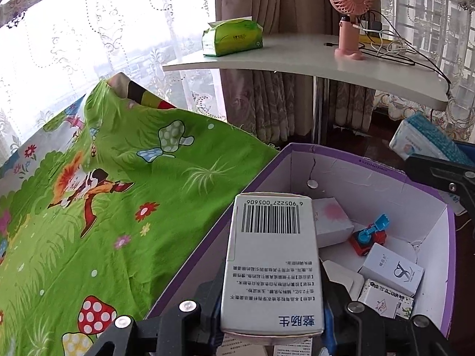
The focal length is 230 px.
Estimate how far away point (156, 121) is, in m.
0.322
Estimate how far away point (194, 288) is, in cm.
21.1
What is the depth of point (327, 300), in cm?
8.3
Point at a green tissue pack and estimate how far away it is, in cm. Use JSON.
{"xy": [234, 37], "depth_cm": 42.4}
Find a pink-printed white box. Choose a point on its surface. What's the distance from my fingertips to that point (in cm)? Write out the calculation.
Where the fingertips would meet: at (270, 263), depth ~ 13.1 cm
Pink-printed white box: at (330, 220), depth ~ 30.6 cm
Ahead = object depth - fingertip depth = 30.6 - 13.1 = 17.5 cm
Right of the fingertips ~ 8.4 cm
Down from the fingertips ~ -1.3 cm
Straight-line distance = sqrt(ahead**2 + right**2 + down**2) = sqrt(17.5**2 + 8.4**2 + (-1.3)**2) = 19.5 cm
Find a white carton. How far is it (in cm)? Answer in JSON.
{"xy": [274, 263], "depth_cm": 9.1}
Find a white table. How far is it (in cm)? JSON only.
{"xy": [384, 75], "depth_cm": 29.4}
